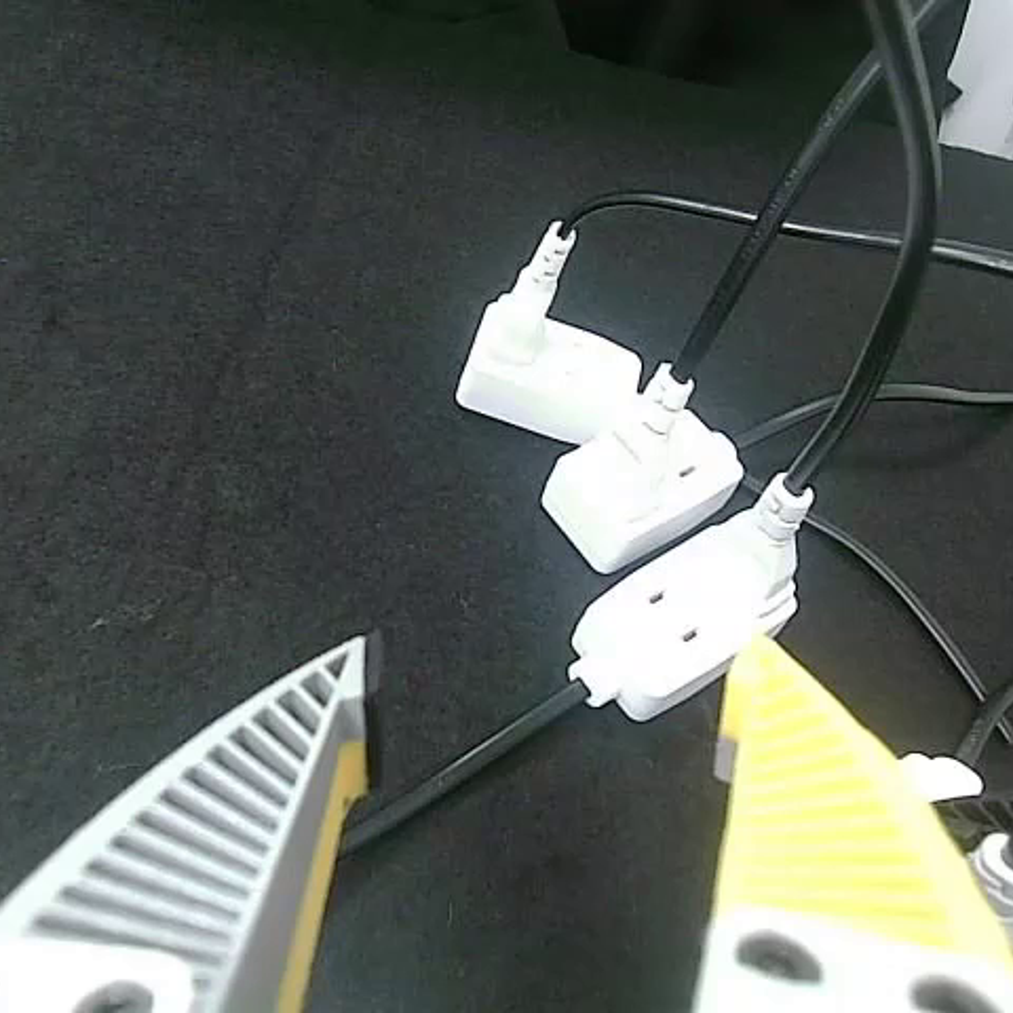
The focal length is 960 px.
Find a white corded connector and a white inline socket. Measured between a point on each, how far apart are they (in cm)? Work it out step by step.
White corded connector: pixel (655, 473), depth ~ 24.2 cm
White inline socket: pixel (670, 627), depth ~ 22.2 cm
Gap in the image plane ~ 3.6 cm
Depth gap = 24.2 - 22.2 = 2.0 cm
Distance = sqrt(gap in the image plane**2 + depth gap**2) = sqrt(3.6**2 + 2.0**2) = 4.1 cm
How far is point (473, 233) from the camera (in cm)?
32.0
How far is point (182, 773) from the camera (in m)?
0.10
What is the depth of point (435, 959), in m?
0.19
